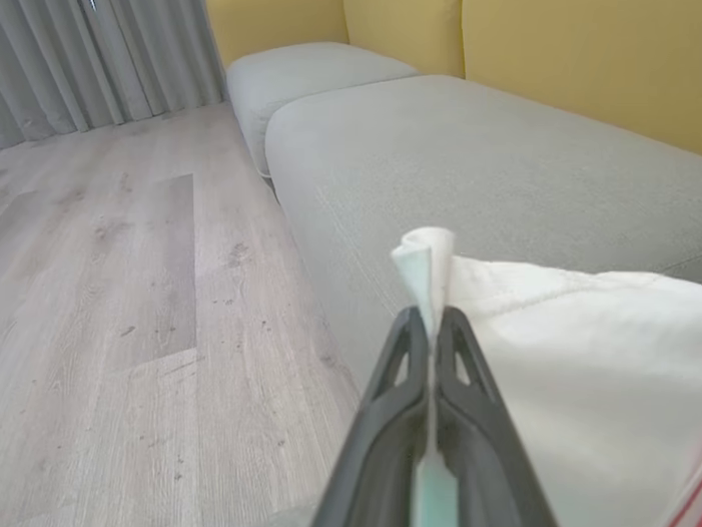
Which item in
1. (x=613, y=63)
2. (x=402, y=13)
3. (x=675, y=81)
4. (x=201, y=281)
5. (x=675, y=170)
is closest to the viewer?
(x=675, y=170)

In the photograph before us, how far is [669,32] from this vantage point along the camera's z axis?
70.4 centimetres

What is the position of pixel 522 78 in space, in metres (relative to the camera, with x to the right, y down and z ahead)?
(0.408, -0.444, 1.136)

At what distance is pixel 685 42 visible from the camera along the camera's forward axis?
67.9 centimetres

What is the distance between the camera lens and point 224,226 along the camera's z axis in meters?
1.578

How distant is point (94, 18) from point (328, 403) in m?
2.982

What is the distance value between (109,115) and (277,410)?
113.08 inches

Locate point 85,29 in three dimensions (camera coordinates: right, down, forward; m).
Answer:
(-1.460, -1.299, 2.963)

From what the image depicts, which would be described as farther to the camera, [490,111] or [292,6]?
[292,6]

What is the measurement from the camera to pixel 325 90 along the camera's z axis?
1373 mm

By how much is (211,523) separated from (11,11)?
318.2 cm

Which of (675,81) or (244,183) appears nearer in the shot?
(675,81)

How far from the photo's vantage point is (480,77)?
4.387 feet

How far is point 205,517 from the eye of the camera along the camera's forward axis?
71.2 centimetres

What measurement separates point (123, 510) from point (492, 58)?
1.251 meters

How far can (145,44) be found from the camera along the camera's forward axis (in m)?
3.073

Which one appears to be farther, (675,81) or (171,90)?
(171,90)

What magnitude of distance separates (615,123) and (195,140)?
2117 millimetres

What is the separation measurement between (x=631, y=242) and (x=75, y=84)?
334.6cm

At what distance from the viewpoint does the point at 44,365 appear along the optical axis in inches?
44.11

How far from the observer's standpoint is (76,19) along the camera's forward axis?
2.934 metres

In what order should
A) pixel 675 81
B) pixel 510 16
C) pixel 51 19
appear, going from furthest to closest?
pixel 51 19 > pixel 510 16 > pixel 675 81

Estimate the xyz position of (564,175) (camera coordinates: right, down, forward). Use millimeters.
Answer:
(277, -116, 609)
